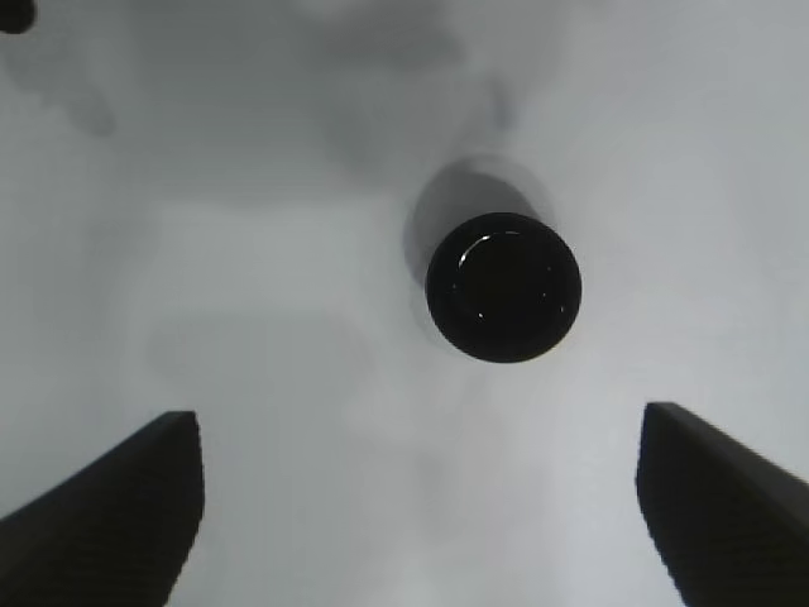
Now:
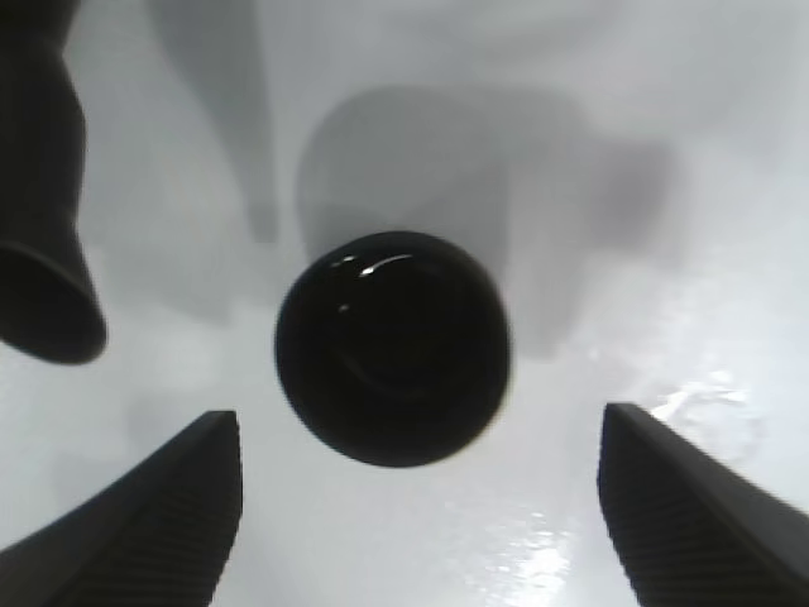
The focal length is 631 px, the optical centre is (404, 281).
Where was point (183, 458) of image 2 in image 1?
on the gripper
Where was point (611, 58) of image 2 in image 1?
out of view
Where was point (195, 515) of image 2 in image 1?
on the gripper
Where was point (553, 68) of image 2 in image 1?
out of view
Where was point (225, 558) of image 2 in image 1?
on the gripper
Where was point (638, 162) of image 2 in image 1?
out of view
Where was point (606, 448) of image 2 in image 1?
on the gripper
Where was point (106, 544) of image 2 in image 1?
on the gripper
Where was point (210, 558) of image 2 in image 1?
on the gripper
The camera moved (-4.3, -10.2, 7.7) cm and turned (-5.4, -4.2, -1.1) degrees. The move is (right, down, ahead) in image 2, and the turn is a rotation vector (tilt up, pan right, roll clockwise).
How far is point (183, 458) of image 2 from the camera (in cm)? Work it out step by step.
Same point in image 1: it moves with the camera, so can't triangulate
Estimated depth ≈ 9.6 cm
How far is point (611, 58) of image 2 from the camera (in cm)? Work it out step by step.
Same point in image 1: out of view, so can't triangulate
Estimated depth ≈ 13.4 cm
